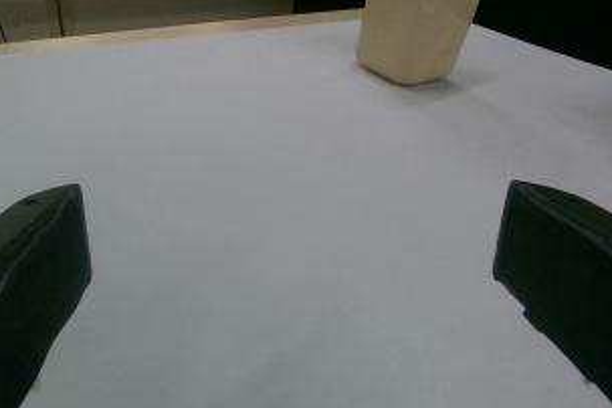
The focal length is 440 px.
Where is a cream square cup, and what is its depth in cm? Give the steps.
Pixel: (423, 3)
Edges: (366, 4), (468, 31)
Size in the image = sqrt((468 - 366)^2 + (31 - 4)^2) = 106 px
Real size ≈ 9.8 cm
Depth = focal length * real size / size in the image = 440 * 9.8 / 106 = 40.7 cm
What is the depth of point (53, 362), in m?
0.17
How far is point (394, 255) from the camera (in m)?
0.23
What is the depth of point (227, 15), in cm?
179.1
